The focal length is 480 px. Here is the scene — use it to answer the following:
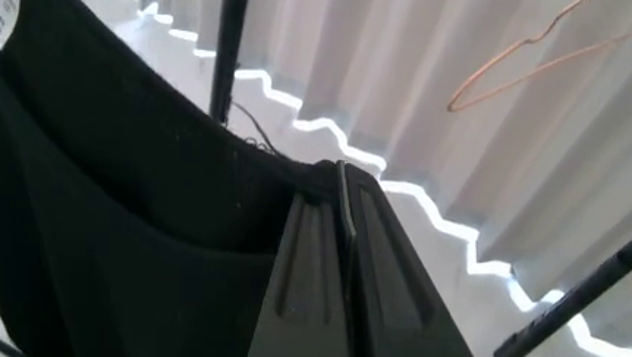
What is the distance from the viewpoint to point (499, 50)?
45.74 inches

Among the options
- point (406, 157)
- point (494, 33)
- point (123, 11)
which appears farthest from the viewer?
point (123, 11)

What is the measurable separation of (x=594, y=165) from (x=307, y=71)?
0.874 meters

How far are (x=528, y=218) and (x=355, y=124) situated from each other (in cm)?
57.6

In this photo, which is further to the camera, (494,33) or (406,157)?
(406,157)

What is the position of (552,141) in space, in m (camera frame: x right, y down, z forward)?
(0.572, -0.089, 1.175)

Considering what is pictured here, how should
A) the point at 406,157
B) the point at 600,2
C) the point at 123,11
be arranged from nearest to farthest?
the point at 600,2, the point at 406,157, the point at 123,11

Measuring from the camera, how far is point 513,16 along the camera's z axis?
44.78 inches

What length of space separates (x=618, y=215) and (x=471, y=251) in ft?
1.412

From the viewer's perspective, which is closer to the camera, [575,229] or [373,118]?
[575,229]

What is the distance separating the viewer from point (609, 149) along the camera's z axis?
1095mm

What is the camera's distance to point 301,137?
1.662m

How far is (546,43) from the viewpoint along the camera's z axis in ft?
3.567

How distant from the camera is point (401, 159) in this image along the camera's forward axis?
148.1 cm

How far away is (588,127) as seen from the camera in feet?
3.612

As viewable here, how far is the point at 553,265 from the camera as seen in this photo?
1309mm

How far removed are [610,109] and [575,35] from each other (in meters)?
0.177

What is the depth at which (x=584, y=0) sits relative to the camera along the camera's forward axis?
3.201 feet

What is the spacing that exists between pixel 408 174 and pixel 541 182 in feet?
1.315

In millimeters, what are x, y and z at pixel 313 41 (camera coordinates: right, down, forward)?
(-10, -429, 1508)

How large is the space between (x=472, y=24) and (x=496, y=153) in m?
0.340

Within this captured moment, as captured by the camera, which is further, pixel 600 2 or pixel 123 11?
pixel 123 11

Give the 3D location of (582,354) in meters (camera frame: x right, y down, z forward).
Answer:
(0.749, 0.495, 1.342)
